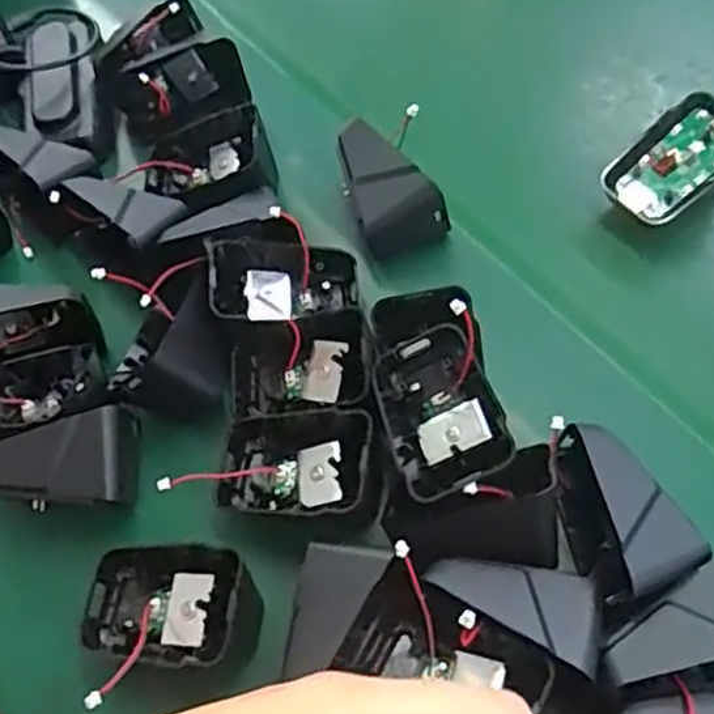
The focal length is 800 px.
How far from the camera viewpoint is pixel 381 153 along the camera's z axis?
0.39 meters

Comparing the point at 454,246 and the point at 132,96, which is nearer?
the point at 454,246

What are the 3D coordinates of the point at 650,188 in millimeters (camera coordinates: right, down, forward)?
(147, -84, 405)

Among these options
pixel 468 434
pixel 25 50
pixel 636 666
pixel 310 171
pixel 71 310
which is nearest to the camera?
pixel 636 666

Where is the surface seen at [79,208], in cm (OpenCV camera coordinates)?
(-14.1, -7.5, 40.6)

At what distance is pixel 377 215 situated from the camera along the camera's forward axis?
1.252ft

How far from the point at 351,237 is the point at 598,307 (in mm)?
128

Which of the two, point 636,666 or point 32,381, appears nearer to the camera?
point 636,666

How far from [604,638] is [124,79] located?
39.3 cm

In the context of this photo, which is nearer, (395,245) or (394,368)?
(394,368)

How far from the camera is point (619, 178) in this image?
0.41 m

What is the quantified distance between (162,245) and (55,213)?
0.323 feet

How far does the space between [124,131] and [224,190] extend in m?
0.12

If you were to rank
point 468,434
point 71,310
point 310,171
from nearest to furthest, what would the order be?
1. point 468,434
2. point 71,310
3. point 310,171

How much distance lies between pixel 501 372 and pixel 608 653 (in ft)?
0.44

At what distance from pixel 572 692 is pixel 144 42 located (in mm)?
396

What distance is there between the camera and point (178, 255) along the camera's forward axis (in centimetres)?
37.7

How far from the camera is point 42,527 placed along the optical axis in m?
0.35

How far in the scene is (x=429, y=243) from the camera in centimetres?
40.9

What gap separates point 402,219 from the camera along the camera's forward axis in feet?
1.27

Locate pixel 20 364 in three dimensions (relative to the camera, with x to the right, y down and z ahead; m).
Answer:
(-0.162, 0.003, 0.384)

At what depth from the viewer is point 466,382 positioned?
1.047 ft

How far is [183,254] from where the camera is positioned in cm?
37.8
